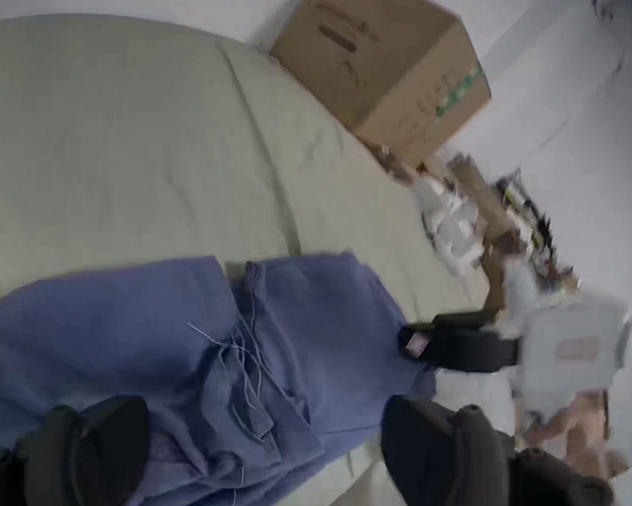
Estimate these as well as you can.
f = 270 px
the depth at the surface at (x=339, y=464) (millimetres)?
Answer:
184 millimetres
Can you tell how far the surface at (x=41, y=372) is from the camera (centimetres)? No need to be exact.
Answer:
8 centimetres
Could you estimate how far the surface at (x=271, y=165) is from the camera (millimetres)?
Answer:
364 millimetres
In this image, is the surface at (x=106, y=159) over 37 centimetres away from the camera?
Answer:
No
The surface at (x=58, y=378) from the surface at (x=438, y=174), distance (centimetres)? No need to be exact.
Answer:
143 centimetres
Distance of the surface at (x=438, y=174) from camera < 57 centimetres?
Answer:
No
